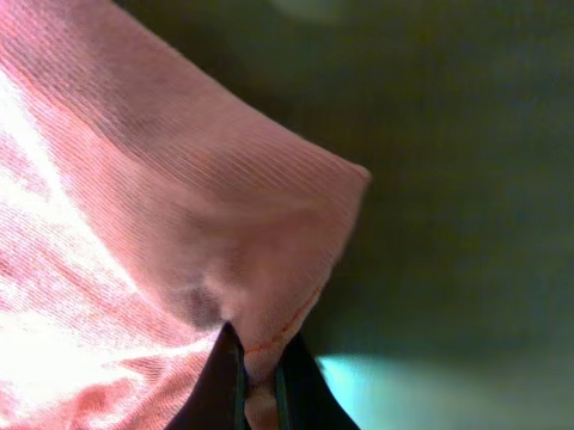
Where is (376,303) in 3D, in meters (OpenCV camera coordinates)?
(0.020, 0.020, 0.089)

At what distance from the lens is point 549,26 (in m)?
0.067

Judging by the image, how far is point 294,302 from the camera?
0.284 feet

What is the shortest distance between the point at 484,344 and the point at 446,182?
0.122 ft

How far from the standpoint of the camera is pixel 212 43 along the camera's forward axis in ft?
0.256

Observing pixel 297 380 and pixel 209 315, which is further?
pixel 209 315

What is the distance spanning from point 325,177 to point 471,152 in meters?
0.027

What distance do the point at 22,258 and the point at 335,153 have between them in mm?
84

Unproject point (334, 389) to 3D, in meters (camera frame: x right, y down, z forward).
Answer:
(0.012, 0.044, 0.098)

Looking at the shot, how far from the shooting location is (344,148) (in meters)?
0.080

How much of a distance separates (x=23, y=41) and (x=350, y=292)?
0.087 m

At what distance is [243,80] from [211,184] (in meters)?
0.022

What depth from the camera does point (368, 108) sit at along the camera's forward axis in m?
0.076

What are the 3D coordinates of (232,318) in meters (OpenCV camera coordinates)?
(-0.013, 0.024, 0.090)

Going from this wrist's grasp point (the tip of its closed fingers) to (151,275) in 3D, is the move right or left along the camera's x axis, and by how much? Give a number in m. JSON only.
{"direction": "left", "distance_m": 0.025}

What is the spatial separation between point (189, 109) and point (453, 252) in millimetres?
62

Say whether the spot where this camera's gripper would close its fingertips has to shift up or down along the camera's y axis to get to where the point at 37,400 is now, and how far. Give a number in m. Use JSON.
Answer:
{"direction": "down", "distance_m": 0.025}

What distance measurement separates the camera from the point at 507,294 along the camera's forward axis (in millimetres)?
82

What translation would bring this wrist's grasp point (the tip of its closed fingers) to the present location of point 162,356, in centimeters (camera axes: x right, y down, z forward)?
(-2.6, 0.3, 0.6)

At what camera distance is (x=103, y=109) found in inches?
3.11

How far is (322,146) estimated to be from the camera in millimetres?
80

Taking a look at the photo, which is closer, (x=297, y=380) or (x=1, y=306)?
(x=297, y=380)

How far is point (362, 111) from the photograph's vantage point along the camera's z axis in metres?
0.077

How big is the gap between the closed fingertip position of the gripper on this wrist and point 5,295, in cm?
7.1
